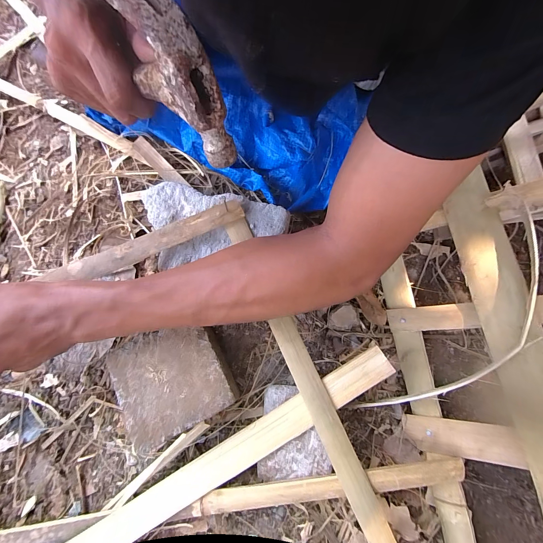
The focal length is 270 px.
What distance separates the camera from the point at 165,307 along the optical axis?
230 millimetres

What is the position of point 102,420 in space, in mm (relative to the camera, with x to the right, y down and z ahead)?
(-191, 169, 310)

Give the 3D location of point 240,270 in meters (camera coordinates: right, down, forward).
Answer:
(-0.026, -0.001, 0.228)

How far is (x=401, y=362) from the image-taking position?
31.6 cm

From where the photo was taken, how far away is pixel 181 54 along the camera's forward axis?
13.9 cm

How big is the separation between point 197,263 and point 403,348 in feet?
0.822

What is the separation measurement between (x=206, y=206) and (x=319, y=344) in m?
0.213

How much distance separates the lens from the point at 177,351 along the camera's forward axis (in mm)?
270

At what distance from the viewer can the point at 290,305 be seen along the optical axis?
23.0 centimetres

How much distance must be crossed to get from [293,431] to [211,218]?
0.231 meters

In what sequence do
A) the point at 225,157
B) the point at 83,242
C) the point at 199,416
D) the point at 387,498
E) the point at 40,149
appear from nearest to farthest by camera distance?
the point at 225,157 < the point at 199,416 < the point at 387,498 < the point at 83,242 < the point at 40,149

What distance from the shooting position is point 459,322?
0.281m

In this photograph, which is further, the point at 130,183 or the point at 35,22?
the point at 35,22

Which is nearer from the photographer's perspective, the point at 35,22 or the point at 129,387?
the point at 129,387

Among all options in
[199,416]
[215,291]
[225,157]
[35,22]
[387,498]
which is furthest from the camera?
[35,22]

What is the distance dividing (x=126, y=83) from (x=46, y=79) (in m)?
0.456

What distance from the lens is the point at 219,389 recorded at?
0.853 feet

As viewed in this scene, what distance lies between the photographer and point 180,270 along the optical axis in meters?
0.236

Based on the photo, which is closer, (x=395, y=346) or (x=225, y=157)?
(x=225, y=157)

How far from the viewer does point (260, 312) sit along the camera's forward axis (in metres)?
0.232

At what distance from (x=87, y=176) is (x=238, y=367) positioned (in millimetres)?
347

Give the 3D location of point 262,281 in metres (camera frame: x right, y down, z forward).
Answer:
(-0.007, 0.009, 0.224)

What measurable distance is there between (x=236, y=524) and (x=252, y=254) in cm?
27.3
